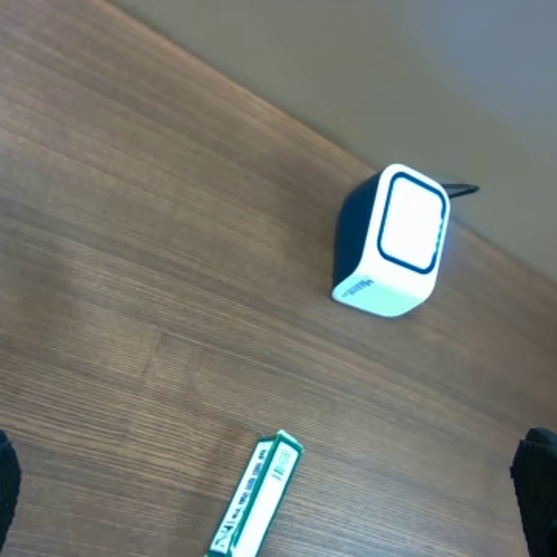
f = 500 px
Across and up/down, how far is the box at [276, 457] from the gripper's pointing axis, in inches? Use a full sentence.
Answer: The sideways and vertical offset from the gripper's axis to the box at [276, 457] is 0.2 inches to the right and 8.0 inches down.
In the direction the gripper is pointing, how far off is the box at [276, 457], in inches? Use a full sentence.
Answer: In the pointing direction, the distance still to close between the jaws and the box at [276, 457] is 7.8 inches.
